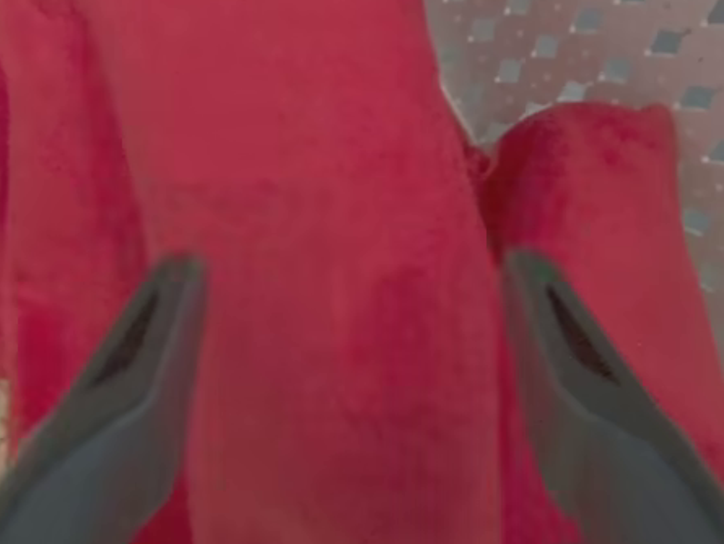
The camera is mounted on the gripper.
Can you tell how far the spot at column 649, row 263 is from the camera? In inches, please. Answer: 5.6 inches
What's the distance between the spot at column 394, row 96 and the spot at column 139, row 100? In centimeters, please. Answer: 4.1 centimeters
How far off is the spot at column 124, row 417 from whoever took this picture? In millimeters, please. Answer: 78 millimeters
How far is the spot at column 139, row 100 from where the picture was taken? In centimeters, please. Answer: 12.5 centimeters
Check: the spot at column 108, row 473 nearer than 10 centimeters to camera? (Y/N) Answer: Y
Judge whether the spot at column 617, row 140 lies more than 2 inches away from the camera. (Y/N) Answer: Y
